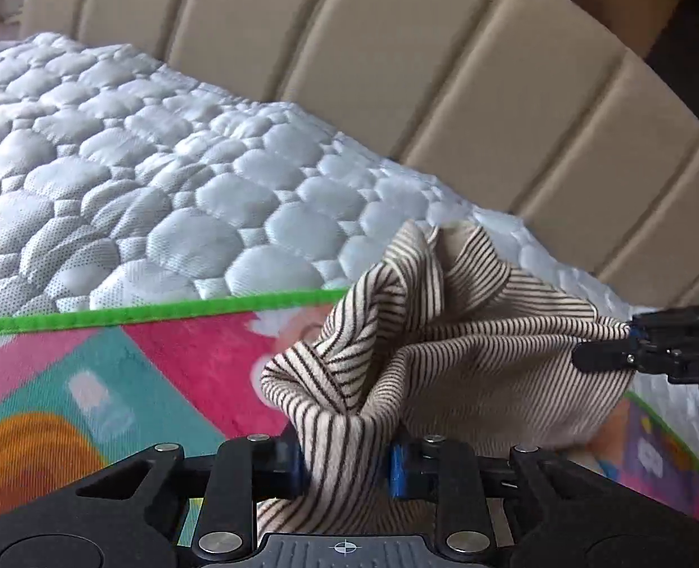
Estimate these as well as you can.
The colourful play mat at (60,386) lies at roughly 7.4 in from the camera.
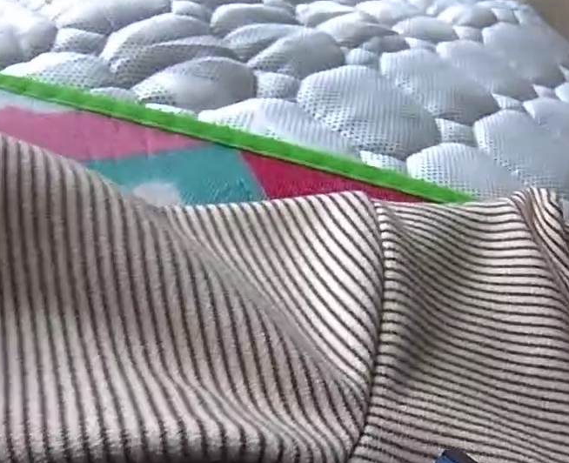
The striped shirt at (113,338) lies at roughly 5.9 in from the camera.
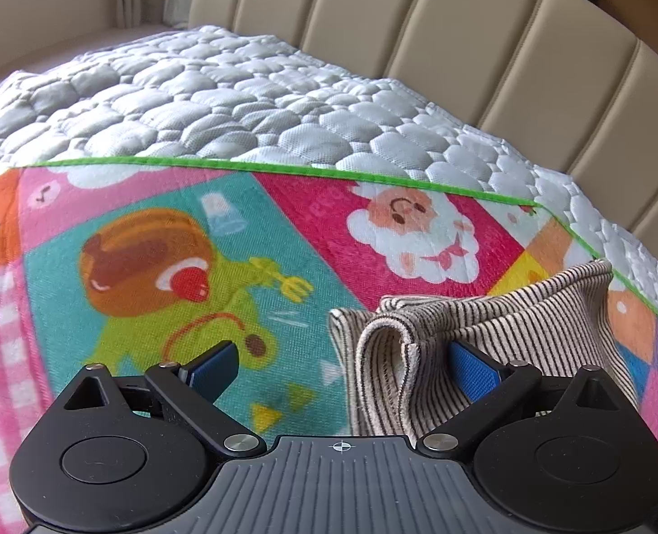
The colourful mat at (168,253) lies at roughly 7.9 in from the camera.
